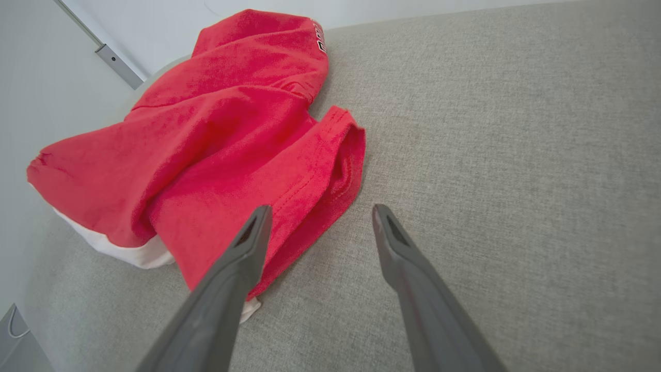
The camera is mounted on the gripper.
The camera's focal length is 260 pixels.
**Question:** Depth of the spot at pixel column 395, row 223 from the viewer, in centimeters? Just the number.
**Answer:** 9

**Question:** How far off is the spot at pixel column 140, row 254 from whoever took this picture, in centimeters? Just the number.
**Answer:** 16

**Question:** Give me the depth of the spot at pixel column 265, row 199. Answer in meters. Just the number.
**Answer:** 0.15

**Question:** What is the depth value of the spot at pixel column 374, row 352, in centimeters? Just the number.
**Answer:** 11

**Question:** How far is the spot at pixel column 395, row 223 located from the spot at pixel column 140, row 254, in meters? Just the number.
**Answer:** 0.17

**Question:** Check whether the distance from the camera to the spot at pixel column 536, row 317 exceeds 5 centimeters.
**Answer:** yep

